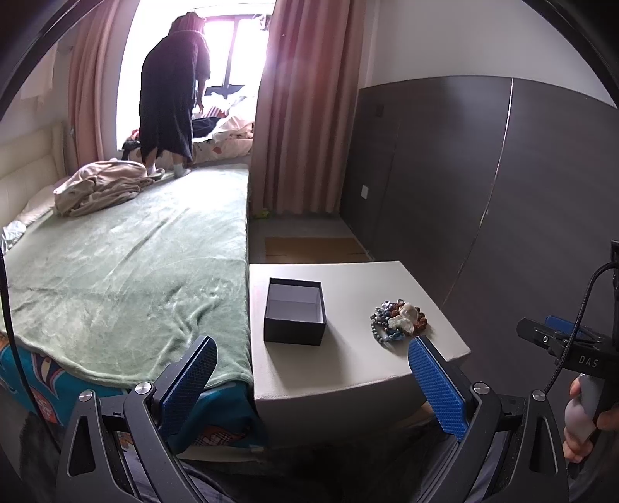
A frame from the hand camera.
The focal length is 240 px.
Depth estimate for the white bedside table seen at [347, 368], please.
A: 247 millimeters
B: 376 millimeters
B
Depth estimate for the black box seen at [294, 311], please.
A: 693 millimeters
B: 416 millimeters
B
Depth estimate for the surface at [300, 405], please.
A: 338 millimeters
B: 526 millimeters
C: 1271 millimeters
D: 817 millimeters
A
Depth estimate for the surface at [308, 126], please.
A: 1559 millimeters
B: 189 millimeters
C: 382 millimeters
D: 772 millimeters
A
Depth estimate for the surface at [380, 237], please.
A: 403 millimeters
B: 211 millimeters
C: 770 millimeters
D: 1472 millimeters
D
